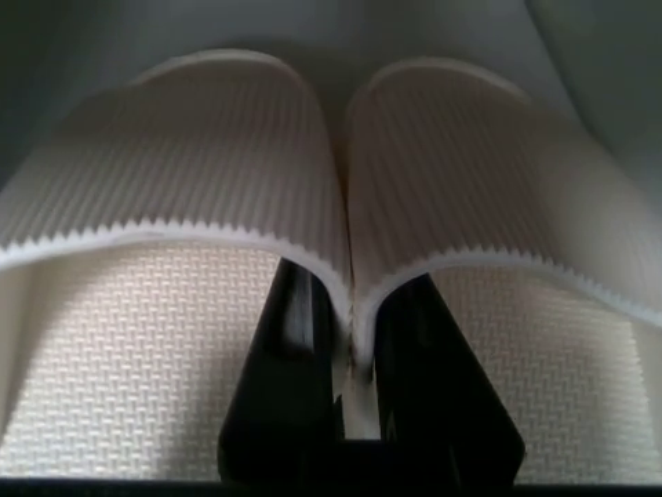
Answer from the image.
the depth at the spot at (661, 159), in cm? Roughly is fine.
19 cm.

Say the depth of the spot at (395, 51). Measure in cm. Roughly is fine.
19 cm.

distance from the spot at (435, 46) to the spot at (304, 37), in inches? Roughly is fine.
2 in.

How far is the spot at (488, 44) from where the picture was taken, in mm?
201 mm.

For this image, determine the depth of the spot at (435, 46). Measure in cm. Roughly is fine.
20 cm.

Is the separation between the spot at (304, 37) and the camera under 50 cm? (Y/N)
Y.

